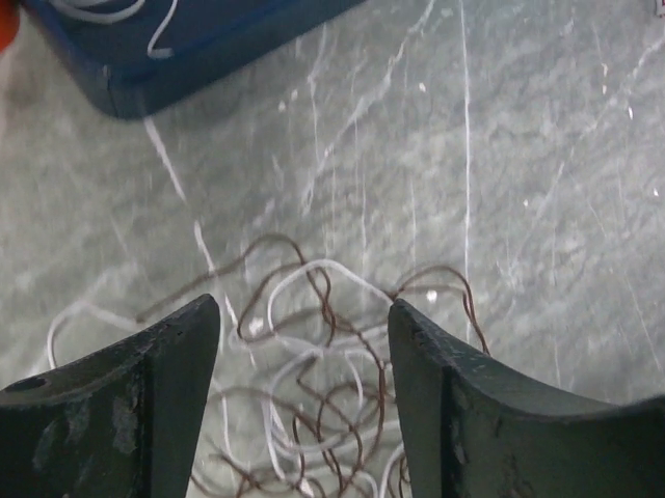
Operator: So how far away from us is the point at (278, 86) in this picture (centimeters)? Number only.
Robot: 24.8
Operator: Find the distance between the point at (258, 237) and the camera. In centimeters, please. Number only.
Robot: 24.3
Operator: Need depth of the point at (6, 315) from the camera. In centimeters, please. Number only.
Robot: 20.0
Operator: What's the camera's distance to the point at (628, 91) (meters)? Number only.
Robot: 0.351
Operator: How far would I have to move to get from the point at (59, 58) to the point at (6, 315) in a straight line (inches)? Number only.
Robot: 4.8
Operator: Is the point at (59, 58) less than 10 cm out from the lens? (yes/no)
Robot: no
